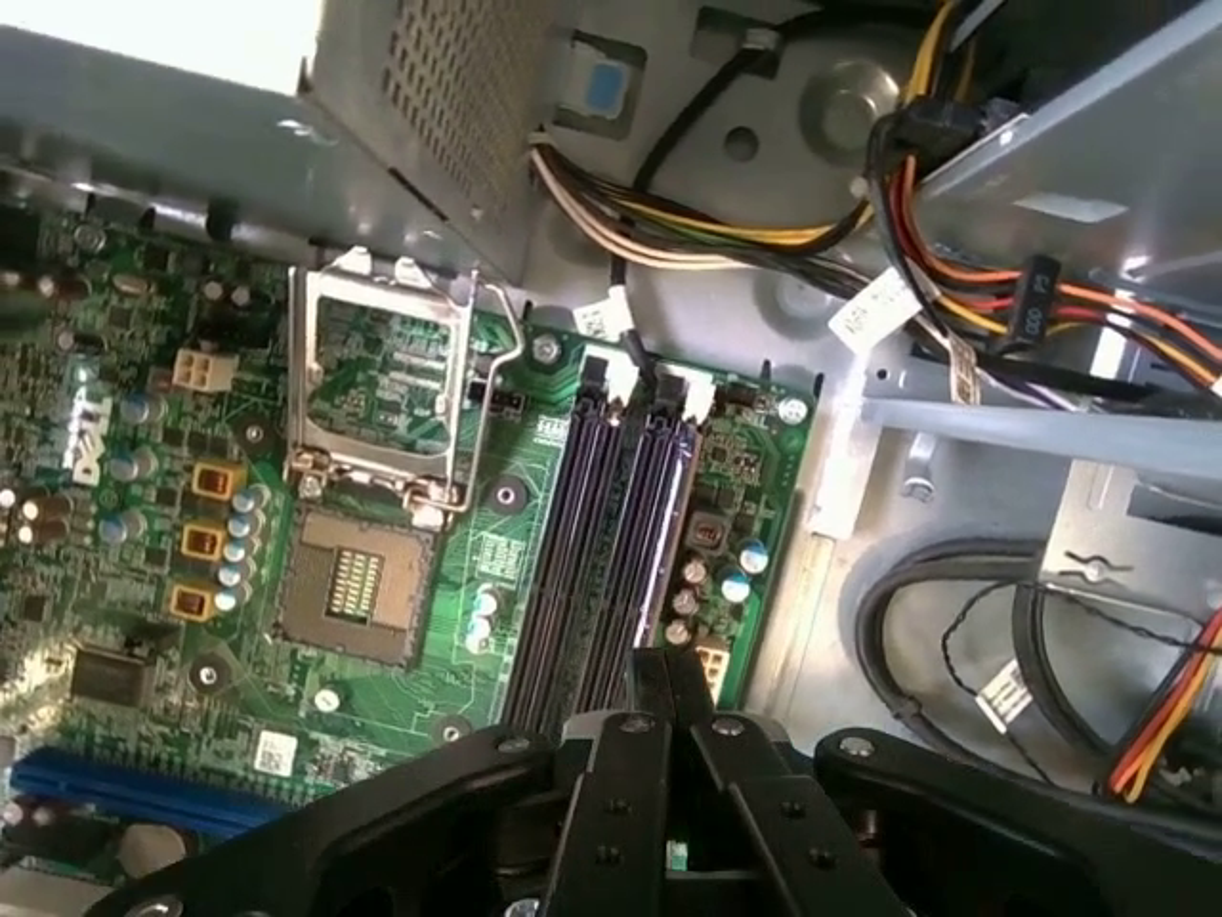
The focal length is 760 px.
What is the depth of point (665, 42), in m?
0.214
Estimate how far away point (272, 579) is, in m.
0.222
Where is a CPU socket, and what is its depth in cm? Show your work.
Position in the image: (373, 575)
Edge pixels: (284, 572), (424, 602)
Span in pixels = √((424 - 284)² + (602 - 572)²) = 143 px
Physical span ≈ 4.2 cm
Depth = focal length · physical span / span in pixels = 760 · 4.2 / 143 = 22.3 cm
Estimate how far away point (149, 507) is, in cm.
22.0
